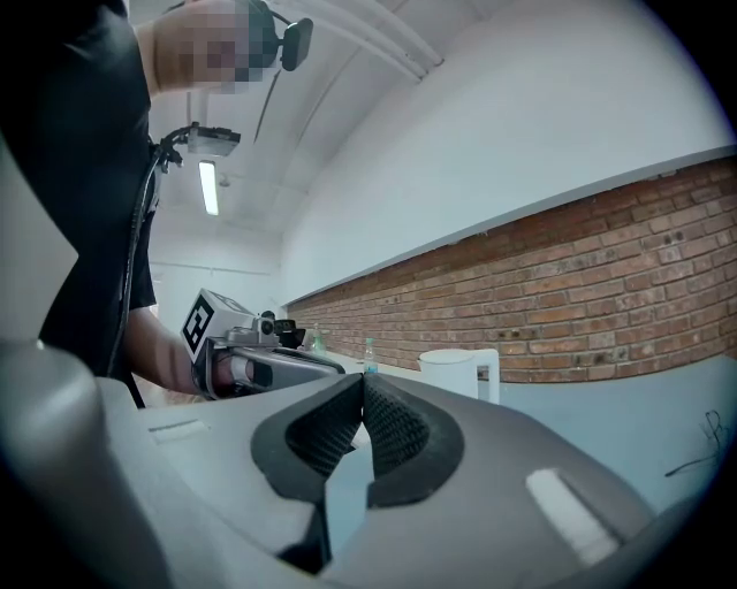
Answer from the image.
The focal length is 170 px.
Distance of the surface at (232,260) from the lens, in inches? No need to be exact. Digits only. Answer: 110
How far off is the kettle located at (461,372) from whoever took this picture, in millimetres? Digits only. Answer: 326
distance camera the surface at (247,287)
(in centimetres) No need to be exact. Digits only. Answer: 290
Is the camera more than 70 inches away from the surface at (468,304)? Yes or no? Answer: no
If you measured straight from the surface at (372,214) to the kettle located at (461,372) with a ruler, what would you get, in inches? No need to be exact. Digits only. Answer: 42
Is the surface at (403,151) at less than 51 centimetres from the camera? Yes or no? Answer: no
